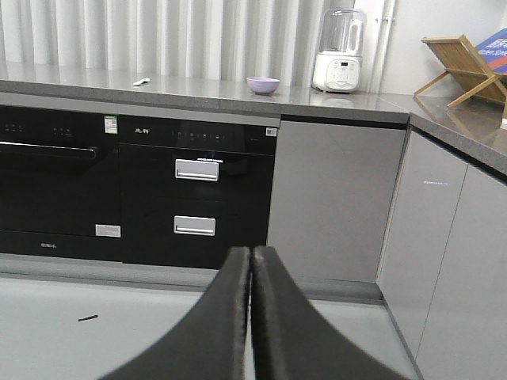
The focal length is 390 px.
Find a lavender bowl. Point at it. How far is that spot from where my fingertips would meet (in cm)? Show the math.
Where the fingertips would meet: pixel (253, 276), depth ≈ 12.0 cm
Lavender bowl: pixel (262, 85), depth ≈ 152.6 cm
Ahead = object depth - fingertip depth = 152.6 - 12.0 = 140.6 cm
Right of the fingertips ≈ 3.8 cm
Down from the fingertips ≈ -38.8 cm
Total distance = √(ahead² + right² + down²) = √(140.6² + 3.8² + (-38.8)²) = 145.9 cm
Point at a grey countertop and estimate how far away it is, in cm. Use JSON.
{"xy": [197, 97], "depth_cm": 139.6}
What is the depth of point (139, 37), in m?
1.94
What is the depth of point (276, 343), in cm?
7.0
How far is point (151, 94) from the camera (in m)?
1.40
